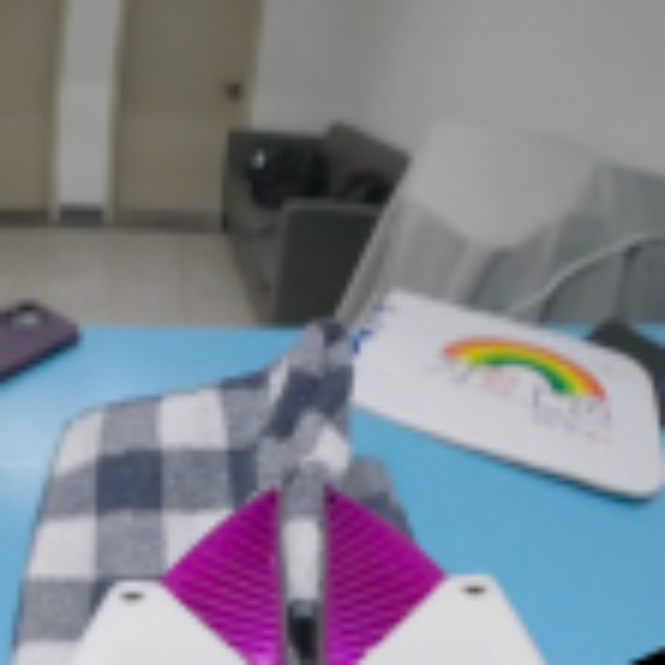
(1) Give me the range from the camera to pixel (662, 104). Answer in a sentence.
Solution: It's 1.12 m away.
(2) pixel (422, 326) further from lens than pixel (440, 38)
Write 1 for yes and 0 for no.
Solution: 0
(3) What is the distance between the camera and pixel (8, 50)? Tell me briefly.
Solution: About 2.67 m.
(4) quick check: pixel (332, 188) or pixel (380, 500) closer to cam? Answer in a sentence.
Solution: The nearer one is pixel (380, 500).
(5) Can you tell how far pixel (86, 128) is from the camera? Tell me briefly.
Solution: Roughly 3.01 m.
